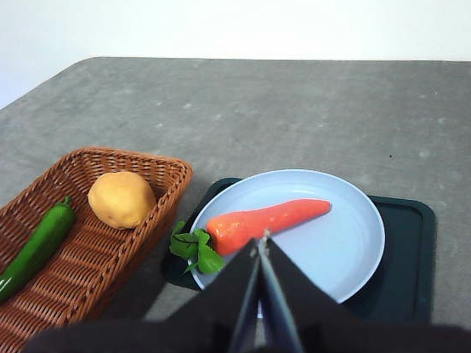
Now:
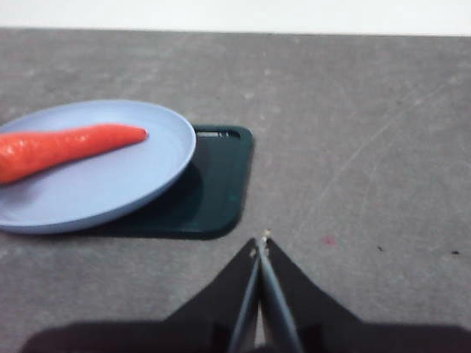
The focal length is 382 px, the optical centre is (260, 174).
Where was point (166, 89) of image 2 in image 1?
[338, 142]
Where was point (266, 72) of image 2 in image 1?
[440, 121]
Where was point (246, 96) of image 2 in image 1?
[422, 155]
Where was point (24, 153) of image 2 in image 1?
[241, 233]
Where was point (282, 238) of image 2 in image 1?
out of view
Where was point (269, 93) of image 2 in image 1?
[446, 153]
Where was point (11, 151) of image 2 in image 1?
[232, 232]
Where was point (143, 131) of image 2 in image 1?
[328, 203]
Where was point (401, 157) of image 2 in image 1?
out of view
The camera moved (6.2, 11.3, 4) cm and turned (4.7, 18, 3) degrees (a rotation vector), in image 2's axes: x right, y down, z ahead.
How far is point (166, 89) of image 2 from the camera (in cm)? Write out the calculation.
Same point in image 1: (338, 142)
Lens distortion: small
With the camera's turn undone = (338, 142) rotated by (-4.7, -18, -3) degrees = (216, 173)
Disparity in y = 173 - 89 = 84 px
Pixels from centre = 173 - 174 = -1 px
Depth = (focal length * move down - pixels from centre * move ahead) / disparity = (382 * 11.3 - (-1) * 4) / 84 = (4316.6 - (-4)) / 84 = 4320.6 / 84 = 51.4 cm
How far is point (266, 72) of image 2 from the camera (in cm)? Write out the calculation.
Same point in image 1: (440, 121)
Lens distortion: small
With the camera's turn undone = (440, 121) rotated by (-4.7, -18, -3) degrees = (306, 151)
Disparity in y = 151 - 72 = 79 px
Pixels from centre = 151 - 174 = -23 px
Depth = (focal length * move down - pixels from centre * move ahead) / disparity = (382 * 11.3 - (-23) * 4) / 79 = (4316.6 - (-92)) / 79 = 4408.6 / 79 = 55.8 cm
